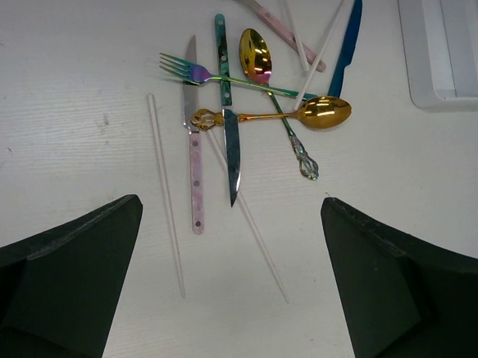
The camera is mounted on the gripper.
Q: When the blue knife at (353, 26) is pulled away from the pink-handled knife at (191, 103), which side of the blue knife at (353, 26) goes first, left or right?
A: right
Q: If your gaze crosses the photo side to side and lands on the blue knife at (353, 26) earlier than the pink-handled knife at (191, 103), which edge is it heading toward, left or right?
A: left
